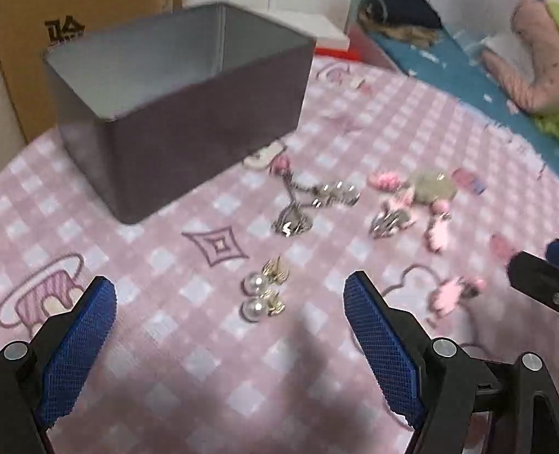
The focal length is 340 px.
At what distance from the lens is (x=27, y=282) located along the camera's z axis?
13.2 cm

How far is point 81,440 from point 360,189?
0.664 feet

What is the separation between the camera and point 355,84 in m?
0.294

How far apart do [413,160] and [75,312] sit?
23.8 cm

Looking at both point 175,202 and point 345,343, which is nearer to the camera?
point 345,343

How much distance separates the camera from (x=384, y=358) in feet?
0.287

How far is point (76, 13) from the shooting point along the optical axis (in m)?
0.544

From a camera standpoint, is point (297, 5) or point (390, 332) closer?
point (390, 332)

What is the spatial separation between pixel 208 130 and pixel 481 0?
198.3 cm

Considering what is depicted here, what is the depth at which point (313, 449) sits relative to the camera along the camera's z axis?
4.68 inches

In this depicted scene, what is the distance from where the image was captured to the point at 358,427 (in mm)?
127

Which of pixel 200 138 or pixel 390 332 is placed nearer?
pixel 390 332

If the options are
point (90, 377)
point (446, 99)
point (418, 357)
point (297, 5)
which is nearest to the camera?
point (418, 357)

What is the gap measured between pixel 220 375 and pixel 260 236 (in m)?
0.075

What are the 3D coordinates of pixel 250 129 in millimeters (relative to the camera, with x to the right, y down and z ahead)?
(-16, -56, 192)

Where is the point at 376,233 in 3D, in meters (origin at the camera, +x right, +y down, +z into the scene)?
(0.056, 0.004, 0.190)

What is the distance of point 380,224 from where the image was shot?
19.3 centimetres

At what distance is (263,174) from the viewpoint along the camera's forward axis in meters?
0.204

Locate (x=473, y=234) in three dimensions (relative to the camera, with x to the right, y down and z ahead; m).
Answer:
(0.134, 0.008, 0.207)

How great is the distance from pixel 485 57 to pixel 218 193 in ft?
5.308

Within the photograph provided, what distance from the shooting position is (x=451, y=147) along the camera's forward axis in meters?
0.263

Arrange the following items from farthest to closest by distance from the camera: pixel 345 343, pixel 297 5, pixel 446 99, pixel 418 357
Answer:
pixel 297 5 > pixel 446 99 > pixel 345 343 > pixel 418 357

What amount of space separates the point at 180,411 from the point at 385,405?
89 millimetres
